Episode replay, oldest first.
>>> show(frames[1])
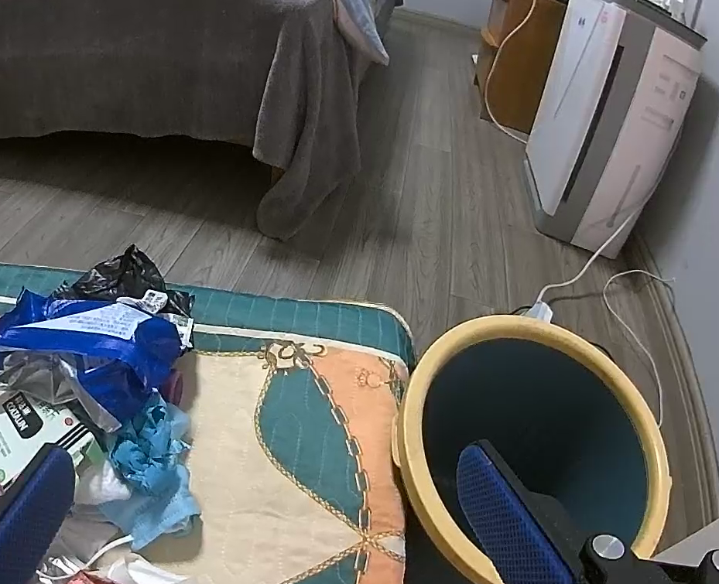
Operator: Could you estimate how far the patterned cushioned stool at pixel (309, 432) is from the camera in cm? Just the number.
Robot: 33.8
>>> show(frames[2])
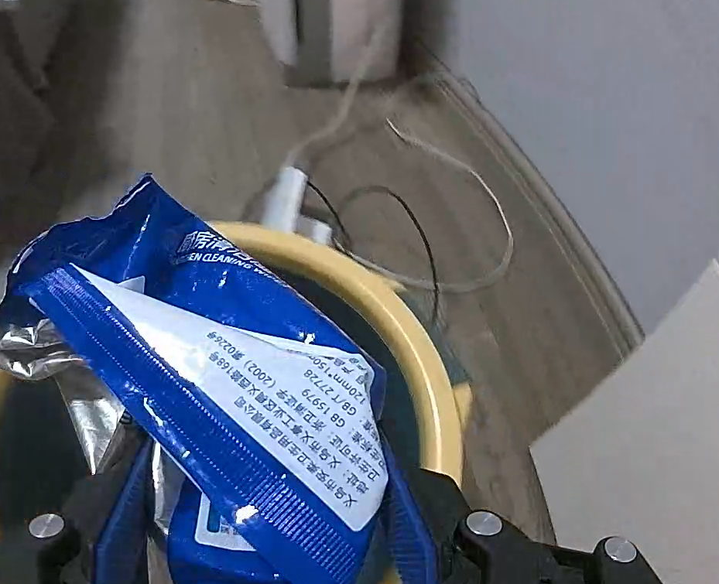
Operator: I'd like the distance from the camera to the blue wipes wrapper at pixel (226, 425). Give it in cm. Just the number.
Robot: 9.4
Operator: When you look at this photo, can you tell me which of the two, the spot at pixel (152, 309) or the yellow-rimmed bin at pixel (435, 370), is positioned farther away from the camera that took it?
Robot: yellow-rimmed bin at pixel (435, 370)
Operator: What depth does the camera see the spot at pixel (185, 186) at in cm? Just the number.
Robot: 67.9
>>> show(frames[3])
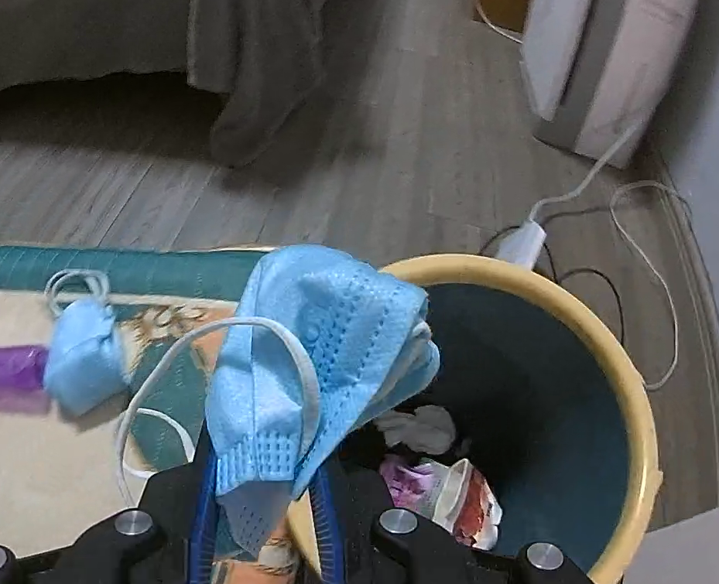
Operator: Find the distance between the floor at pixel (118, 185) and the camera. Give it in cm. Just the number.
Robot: 72.1
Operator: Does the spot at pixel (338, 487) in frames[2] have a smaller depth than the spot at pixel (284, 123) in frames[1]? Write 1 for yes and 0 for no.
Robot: 1
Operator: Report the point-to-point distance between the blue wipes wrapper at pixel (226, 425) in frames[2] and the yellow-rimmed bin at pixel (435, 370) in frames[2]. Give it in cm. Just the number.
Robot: 15.0
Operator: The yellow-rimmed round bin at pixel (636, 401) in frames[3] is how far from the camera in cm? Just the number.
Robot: 28.8
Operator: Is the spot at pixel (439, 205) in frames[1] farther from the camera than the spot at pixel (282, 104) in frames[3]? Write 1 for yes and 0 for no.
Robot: 1
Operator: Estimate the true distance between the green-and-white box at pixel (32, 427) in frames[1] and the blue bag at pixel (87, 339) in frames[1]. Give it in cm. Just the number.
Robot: 7.8
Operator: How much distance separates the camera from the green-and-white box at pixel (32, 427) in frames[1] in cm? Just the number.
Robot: 25.1
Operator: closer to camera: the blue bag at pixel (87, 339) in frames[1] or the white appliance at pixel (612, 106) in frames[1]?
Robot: blue bag
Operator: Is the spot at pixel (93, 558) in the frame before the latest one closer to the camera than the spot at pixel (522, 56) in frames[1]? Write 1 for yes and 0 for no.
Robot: 1
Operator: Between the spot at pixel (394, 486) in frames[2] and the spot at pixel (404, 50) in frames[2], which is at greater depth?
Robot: spot at pixel (404, 50) in frames[2]
